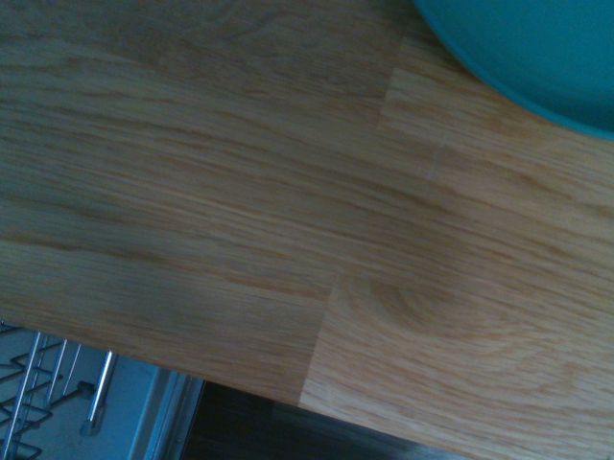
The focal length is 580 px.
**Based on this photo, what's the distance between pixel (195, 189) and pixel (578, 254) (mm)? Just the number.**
141

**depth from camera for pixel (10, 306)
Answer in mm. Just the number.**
212

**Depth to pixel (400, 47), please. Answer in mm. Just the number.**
213

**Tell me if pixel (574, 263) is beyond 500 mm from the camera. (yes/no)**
No.

